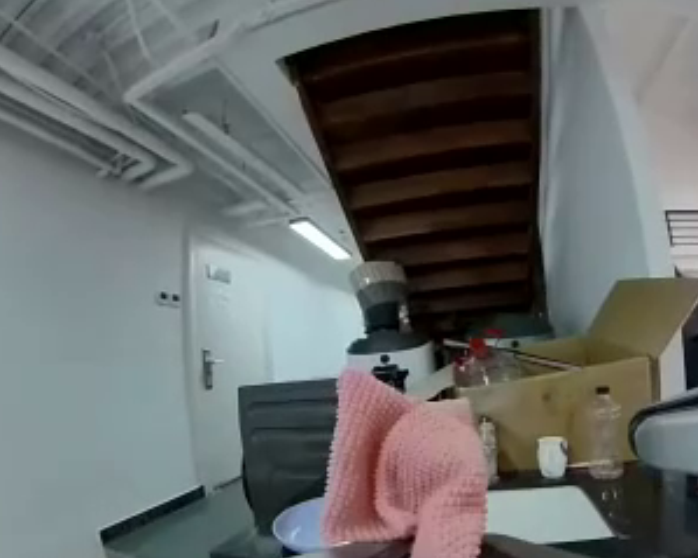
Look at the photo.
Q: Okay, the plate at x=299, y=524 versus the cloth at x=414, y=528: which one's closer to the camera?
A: the cloth
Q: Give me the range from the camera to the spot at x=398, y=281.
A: 7.6 feet
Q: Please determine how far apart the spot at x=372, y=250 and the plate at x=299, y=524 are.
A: 7.4 feet
